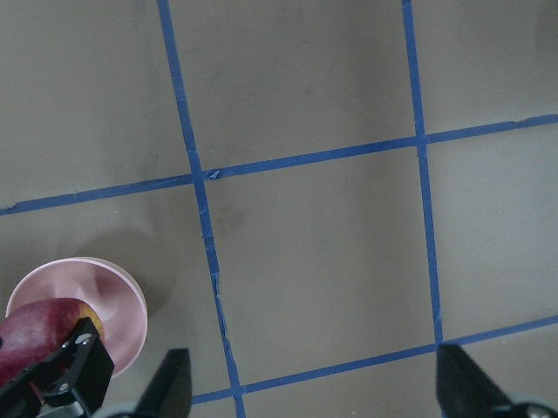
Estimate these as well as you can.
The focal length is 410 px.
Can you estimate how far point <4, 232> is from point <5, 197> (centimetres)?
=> It's about 3.5 cm.
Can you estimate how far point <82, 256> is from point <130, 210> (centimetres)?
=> It's about 6.6 cm.
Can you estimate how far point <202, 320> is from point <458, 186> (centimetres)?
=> It's about 30.8 cm.
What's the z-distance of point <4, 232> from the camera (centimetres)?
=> It's roughly 38.7 cm from the lens.
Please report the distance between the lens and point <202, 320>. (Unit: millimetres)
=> Around 425 mm.
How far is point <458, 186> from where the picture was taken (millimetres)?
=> Around 438 mm.
